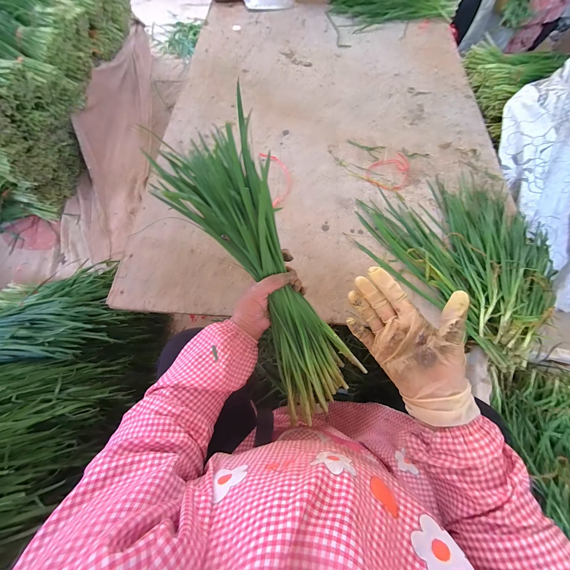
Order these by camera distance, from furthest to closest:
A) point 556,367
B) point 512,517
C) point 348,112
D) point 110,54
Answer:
point 110,54
point 348,112
point 556,367
point 512,517

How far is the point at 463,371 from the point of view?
24.0cm

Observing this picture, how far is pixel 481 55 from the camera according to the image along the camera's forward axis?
78.5 cm

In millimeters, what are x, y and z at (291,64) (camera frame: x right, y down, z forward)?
(21, -707, 774)

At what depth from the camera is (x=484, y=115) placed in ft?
2.43

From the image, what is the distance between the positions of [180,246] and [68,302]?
36.8 cm

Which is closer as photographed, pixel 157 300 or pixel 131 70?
pixel 157 300

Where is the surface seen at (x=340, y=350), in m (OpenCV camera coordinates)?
(0.095, 0.114, 0.417)

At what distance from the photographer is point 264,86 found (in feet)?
2.38

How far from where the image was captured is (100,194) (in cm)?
97.5

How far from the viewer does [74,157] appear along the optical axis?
964 millimetres

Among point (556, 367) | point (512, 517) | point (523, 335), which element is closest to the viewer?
point (512, 517)

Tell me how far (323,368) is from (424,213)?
463mm

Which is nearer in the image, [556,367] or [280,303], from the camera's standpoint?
[280,303]

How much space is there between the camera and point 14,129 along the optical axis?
0.72 m

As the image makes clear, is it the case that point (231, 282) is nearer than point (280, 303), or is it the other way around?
point (280, 303)

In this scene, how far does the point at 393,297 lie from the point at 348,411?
382mm

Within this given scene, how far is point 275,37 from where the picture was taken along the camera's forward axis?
826 mm

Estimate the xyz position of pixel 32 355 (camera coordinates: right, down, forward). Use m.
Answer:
(-0.570, 0.160, 0.543)

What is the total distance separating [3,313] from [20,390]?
25.1 cm

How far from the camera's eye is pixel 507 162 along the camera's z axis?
66.9cm

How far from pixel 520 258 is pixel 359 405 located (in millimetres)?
468

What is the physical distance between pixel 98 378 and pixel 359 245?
672 millimetres
